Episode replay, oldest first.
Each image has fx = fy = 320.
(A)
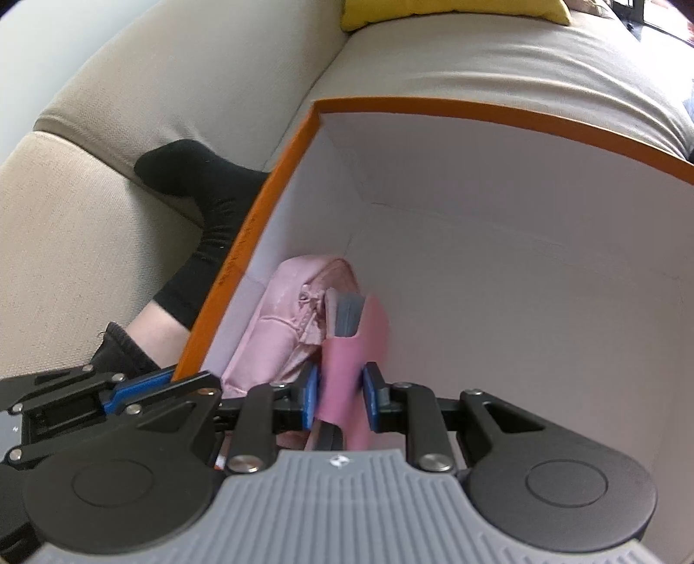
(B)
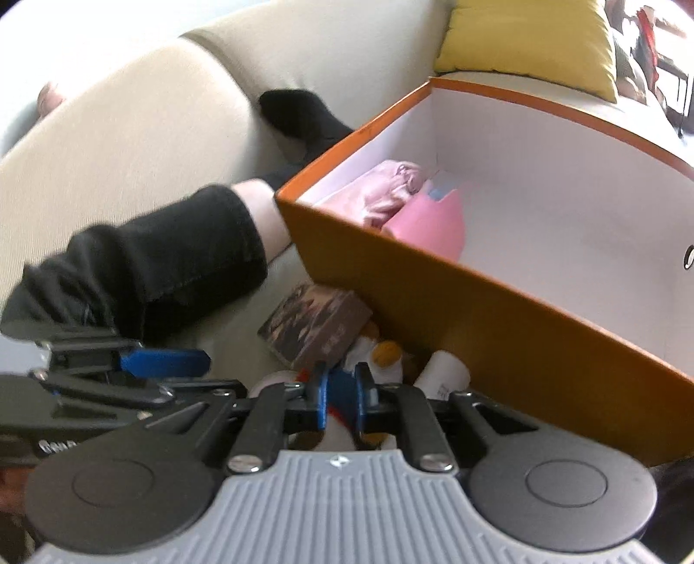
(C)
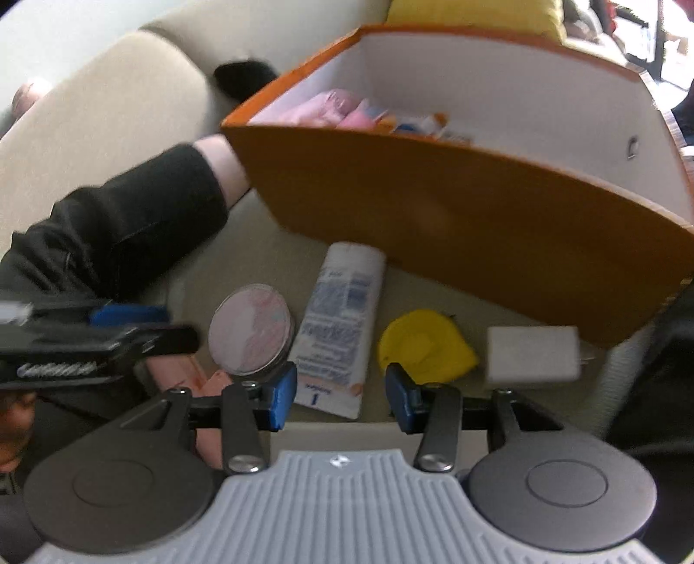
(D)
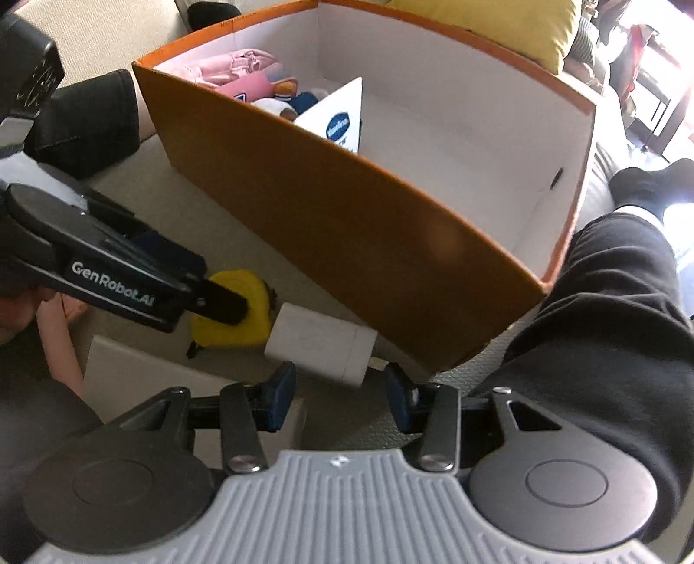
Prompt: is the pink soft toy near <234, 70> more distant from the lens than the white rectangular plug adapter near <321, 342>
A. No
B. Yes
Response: B

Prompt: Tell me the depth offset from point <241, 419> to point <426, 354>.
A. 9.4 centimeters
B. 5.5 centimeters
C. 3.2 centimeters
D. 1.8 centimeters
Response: A

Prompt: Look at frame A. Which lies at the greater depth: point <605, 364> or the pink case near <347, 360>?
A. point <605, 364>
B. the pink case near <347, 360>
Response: A

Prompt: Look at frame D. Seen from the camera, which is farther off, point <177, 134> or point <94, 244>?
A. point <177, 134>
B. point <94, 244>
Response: A

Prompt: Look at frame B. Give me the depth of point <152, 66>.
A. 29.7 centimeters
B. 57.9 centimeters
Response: A

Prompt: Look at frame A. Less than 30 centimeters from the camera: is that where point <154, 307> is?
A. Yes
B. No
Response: A

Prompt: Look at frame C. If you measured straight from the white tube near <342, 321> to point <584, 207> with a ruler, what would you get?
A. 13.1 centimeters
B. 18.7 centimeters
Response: A

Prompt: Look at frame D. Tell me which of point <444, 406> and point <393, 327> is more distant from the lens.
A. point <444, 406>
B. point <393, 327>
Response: B

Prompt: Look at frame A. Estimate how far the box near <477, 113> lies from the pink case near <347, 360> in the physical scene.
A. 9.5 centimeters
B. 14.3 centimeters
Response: B

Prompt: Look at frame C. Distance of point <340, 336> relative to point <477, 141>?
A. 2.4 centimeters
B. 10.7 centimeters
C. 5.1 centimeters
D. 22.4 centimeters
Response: D

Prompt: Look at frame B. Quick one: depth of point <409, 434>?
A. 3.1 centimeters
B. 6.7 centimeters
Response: B

